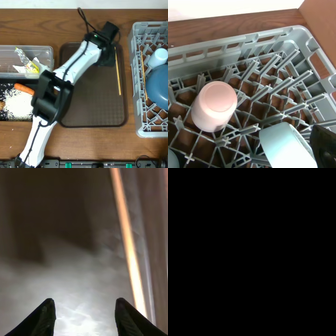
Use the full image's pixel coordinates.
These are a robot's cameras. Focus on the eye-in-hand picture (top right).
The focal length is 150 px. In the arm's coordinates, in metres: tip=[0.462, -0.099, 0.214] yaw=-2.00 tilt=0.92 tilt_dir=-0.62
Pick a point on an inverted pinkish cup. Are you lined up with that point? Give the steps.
Inverted pinkish cup: at (214, 105)
Where the gripper would land, going straight down: (206, 152)
Gap right in the picture ~ -0.002 m
Gap up in the picture ~ 0.056 m
Picture right, in the arm's axes = (cos(yaw), sin(yaw)) = (cos(-2.00), sin(-2.00)) = (-0.416, -0.909)
Picture up, in the arm's axes = (-sin(yaw), cos(yaw)) = (0.909, -0.416)
Move = gap right * picture right + gap up * picture up = -0.002 * (-0.416, -0.909) + 0.056 * (0.909, -0.416) = (0.052, -0.021) m
Target = tip + move = (0.462, -0.099) + (0.052, -0.021) = (0.514, -0.120) m
Distance to move = sqrt(0.052**2 + (-0.021)**2) = 0.056 m
Lined up (within 0.02 m)? 0.056 >= 0.02, so no
